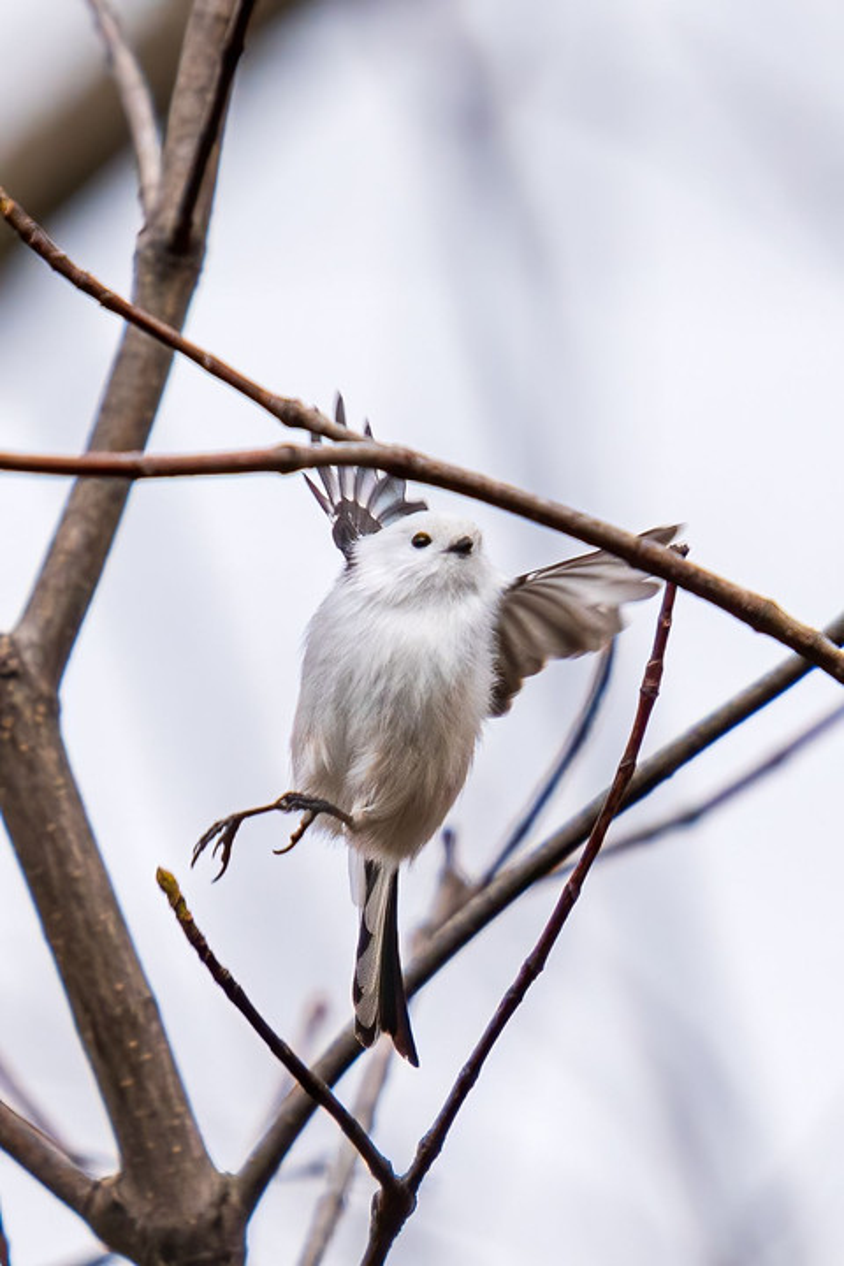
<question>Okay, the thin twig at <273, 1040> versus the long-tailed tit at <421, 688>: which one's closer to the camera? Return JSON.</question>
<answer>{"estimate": "thin twig"}</answer>
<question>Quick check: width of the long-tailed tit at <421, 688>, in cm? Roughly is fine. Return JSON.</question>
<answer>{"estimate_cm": 4}</answer>
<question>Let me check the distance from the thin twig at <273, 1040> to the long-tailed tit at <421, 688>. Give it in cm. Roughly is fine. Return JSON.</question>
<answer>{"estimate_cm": 11}</answer>
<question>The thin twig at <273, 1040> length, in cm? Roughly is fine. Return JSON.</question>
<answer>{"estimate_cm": 6}</answer>
